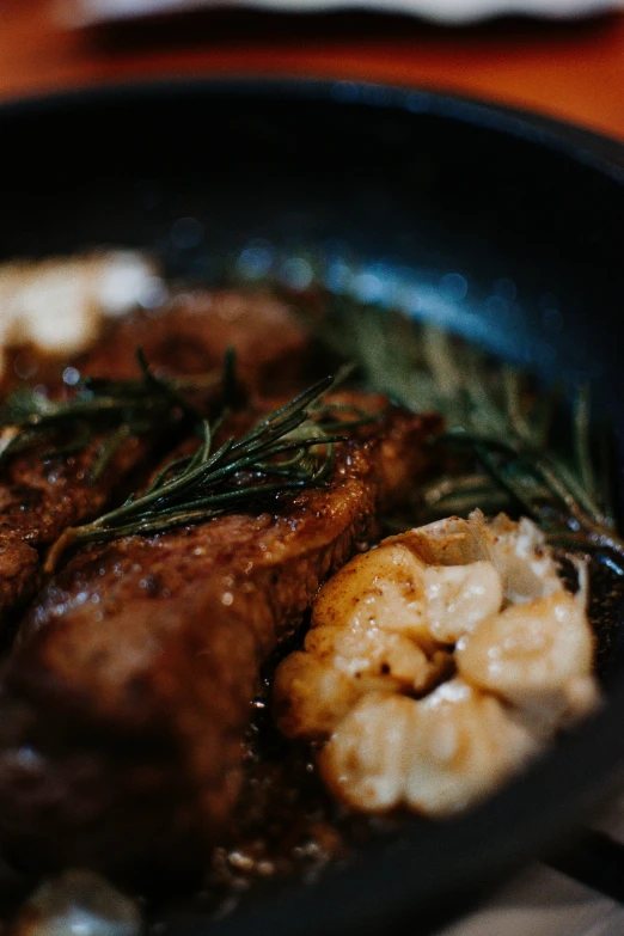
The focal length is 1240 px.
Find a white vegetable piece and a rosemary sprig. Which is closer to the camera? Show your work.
White vegetable piece: pixel (439, 666), depth ≈ 19.6 cm
Rosemary sprig: pixel (485, 427), depth ≈ 24.0 cm
Comparison: 19.6 < 24.0
Answer: white vegetable piece
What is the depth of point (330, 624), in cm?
20.2
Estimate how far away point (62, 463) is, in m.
0.225
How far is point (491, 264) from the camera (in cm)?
29.2
